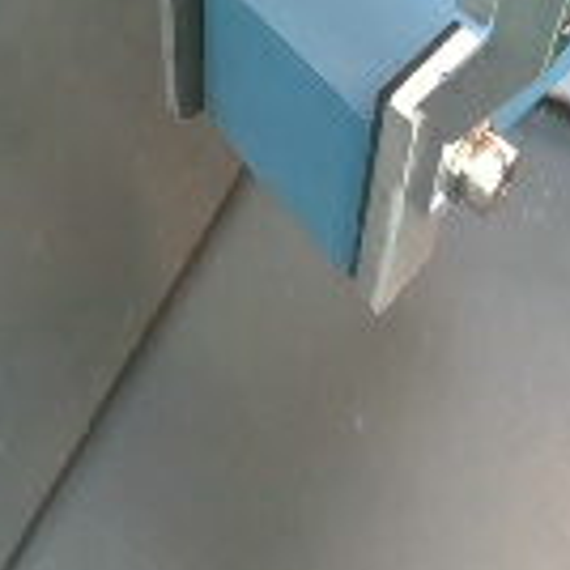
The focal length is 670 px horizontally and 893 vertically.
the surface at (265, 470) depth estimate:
25.2 cm.
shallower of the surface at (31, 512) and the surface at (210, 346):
The surface at (31, 512).
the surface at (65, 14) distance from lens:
24.8 cm.
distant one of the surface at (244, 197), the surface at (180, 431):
The surface at (244, 197).
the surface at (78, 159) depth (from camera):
24.9 cm.
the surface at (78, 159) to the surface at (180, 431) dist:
8.7 cm.
